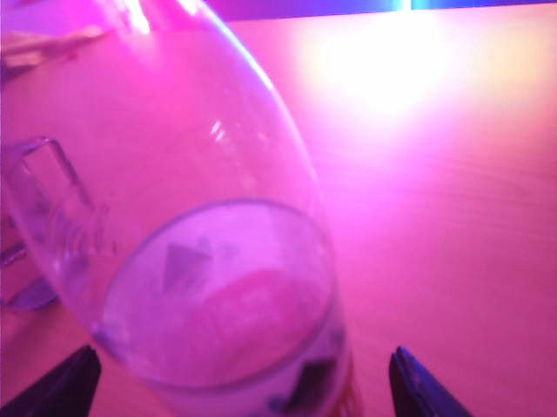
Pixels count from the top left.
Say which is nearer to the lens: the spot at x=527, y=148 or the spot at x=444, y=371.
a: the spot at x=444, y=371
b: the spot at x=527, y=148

a

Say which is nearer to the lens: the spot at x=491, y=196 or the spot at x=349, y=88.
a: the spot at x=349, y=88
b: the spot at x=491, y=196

b

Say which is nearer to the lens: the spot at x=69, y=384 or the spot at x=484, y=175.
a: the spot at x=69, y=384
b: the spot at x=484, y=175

a

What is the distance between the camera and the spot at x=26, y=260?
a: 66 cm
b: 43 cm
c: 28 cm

c

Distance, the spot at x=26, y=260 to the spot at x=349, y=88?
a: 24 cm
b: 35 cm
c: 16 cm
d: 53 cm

b

